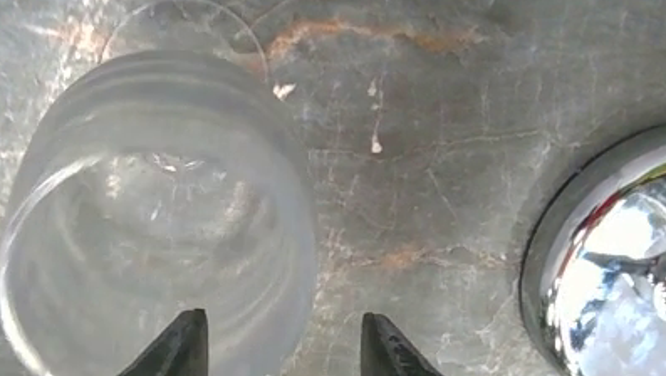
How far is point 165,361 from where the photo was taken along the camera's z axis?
10.9cm

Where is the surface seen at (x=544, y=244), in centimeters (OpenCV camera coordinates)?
(9.7, 2.6, 33.8)

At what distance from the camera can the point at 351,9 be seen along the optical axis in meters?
0.296

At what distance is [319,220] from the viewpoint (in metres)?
0.326

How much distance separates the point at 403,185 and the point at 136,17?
133mm

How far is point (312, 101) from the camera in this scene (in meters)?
0.307

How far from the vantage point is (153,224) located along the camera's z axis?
0.703 feet

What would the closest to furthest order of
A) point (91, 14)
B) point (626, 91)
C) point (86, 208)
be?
point (86, 208) → point (91, 14) → point (626, 91)

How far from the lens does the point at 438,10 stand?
30.2 cm

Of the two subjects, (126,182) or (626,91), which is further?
(626,91)

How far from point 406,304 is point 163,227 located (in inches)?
6.51

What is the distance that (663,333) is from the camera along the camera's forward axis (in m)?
0.355

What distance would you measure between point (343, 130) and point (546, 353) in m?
0.156

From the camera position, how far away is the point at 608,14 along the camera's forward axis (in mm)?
314

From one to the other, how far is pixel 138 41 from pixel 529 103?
167mm

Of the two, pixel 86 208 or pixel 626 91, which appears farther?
pixel 626 91

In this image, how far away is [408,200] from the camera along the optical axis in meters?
0.330

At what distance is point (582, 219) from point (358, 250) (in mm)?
101

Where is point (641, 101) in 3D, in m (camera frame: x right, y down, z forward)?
(0.137, -0.038, 0.331)

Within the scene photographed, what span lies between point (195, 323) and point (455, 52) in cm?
20.8

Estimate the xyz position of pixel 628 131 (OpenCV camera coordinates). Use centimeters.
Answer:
(13.2, -2.5, 33.5)

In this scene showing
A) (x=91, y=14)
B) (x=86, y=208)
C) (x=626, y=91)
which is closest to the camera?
(x=86, y=208)
